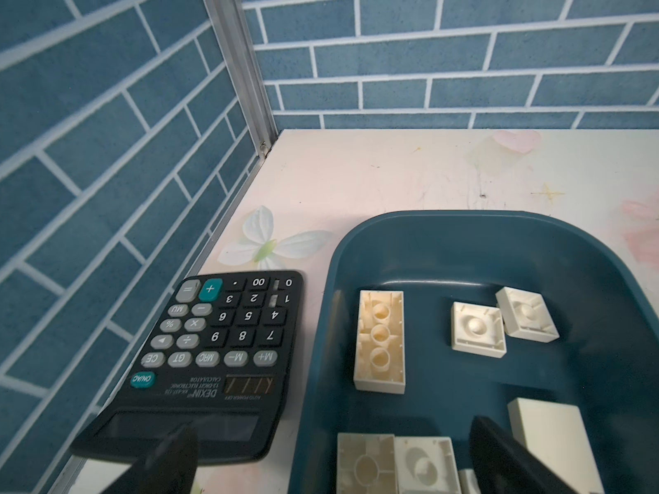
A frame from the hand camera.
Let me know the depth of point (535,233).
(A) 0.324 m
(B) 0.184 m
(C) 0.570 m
B
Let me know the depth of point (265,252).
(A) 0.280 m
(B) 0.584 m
A
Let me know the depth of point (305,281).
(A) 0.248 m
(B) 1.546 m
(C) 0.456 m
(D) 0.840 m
A
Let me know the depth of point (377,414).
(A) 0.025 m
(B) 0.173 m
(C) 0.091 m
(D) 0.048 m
B
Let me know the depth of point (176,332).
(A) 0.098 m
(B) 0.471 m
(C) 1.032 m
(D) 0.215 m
D
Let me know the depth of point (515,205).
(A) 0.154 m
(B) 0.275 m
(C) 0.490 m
B
